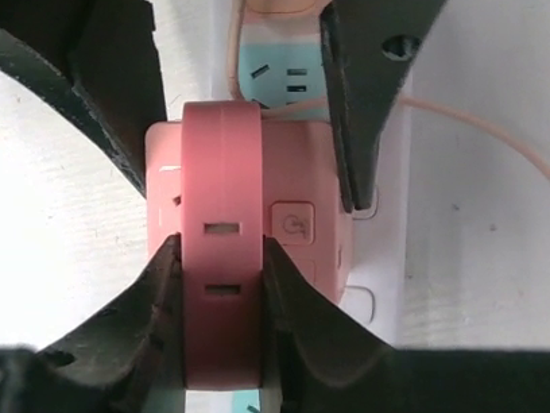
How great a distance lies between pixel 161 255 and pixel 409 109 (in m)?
0.14

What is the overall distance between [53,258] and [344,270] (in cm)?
16.0

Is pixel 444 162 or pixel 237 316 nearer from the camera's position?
pixel 237 316

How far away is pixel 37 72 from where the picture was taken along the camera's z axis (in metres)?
0.14

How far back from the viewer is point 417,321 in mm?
253

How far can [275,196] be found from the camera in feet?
0.55

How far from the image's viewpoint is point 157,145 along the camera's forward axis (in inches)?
6.88

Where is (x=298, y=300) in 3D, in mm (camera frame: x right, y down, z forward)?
(4, 16, 100)

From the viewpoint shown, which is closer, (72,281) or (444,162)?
(444,162)

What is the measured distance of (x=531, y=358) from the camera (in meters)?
0.04

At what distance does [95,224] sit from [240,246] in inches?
6.94

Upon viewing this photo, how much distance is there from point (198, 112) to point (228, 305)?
45 millimetres

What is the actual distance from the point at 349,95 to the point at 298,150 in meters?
0.04

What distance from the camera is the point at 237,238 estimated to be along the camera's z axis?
11.9 cm

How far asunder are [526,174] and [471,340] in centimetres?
7.2

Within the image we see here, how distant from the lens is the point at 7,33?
12.0cm

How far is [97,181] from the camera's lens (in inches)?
10.75

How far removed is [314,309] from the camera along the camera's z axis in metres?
0.10

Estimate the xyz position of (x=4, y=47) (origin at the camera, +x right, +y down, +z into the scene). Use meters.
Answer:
(-0.062, -0.036, 0.128)

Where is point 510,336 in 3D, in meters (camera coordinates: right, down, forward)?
(0.095, 0.053, 0.246)

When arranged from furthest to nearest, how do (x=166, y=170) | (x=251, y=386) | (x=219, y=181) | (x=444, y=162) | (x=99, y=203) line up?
(x=99, y=203) > (x=444, y=162) > (x=166, y=170) > (x=219, y=181) > (x=251, y=386)

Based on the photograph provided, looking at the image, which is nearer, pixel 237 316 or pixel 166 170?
pixel 237 316

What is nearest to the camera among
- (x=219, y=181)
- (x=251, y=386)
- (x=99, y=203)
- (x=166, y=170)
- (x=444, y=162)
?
(x=251, y=386)
